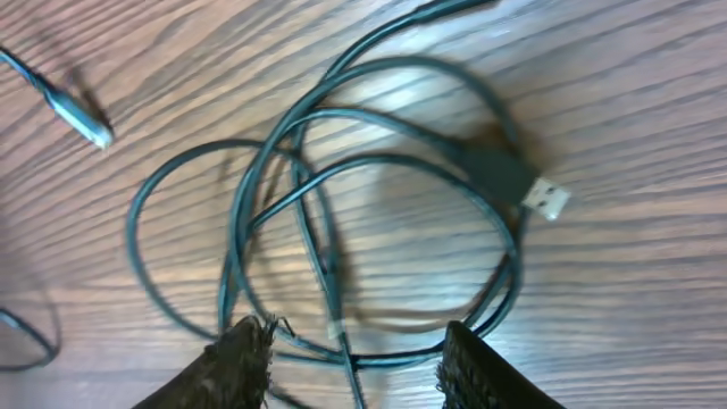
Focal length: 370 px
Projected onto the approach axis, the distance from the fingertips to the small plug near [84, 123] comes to 13 centimetres.
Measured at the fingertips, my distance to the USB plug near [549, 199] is 9 centimetres.
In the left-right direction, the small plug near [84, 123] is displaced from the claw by 15 centimetres left.
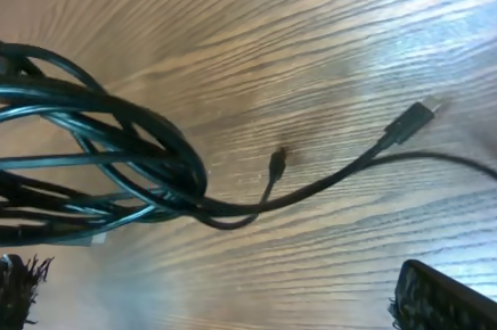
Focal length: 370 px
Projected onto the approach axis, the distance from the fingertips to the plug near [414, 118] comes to 17 centimetres.
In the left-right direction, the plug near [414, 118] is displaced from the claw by 13 centimetres right.
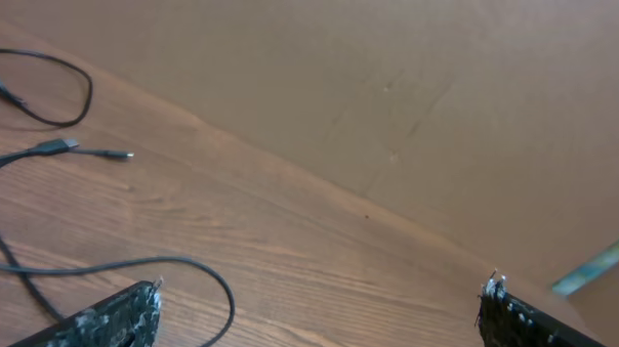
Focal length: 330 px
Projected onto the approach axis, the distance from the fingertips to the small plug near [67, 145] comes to 29 centimetres.
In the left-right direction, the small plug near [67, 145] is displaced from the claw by 30 centimetres left.
